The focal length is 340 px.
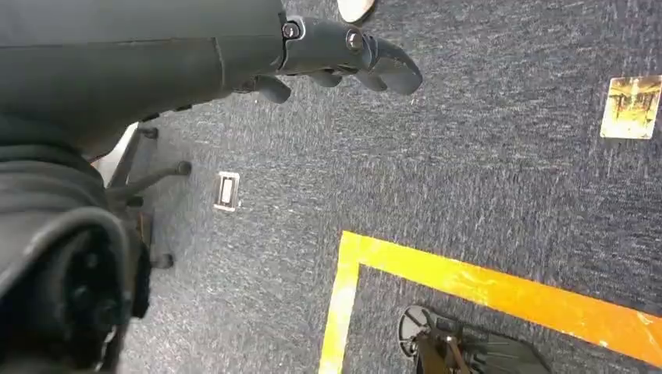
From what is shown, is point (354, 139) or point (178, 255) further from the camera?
point (178, 255)

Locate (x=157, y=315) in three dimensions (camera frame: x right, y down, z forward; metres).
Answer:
(-0.683, 0.485, 1.262)

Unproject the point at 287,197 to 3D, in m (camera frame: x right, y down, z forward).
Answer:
(-0.122, 0.022, 0.831)

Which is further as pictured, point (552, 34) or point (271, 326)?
point (271, 326)

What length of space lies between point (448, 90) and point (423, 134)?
0.08m

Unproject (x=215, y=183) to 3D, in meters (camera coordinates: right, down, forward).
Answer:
(-0.385, -0.017, 1.065)

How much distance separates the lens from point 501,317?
48.9 cm

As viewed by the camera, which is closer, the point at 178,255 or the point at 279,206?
the point at 279,206

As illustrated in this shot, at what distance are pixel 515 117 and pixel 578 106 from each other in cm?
7.8

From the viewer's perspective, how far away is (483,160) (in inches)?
20.62

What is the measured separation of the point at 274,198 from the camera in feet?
2.84

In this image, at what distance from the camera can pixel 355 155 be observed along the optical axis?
2.281 ft

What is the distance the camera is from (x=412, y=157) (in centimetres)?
60.6

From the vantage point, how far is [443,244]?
0.55m

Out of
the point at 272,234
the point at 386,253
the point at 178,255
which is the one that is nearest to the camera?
the point at 386,253

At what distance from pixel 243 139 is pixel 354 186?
1.480 ft

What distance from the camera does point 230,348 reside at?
3.116 feet

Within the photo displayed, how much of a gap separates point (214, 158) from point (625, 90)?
1017mm

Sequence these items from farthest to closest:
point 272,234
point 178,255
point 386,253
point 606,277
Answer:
point 178,255
point 272,234
point 386,253
point 606,277

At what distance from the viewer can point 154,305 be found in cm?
127.8

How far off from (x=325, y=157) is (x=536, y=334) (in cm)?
50.2

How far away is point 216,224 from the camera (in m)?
1.05

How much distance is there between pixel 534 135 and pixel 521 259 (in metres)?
0.18
